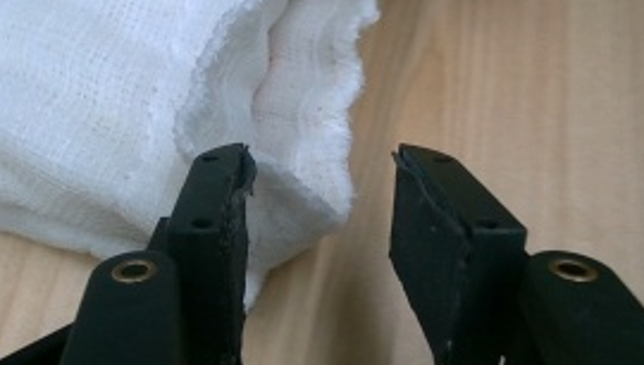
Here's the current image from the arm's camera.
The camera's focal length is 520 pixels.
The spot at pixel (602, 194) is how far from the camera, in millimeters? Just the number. 138
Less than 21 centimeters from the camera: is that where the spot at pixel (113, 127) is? yes
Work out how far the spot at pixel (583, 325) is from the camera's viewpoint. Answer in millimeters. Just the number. 64
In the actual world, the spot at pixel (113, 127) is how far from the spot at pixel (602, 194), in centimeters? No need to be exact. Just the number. 12
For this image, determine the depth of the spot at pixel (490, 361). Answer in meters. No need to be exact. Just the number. 0.08
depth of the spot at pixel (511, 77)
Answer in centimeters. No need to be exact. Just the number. 16
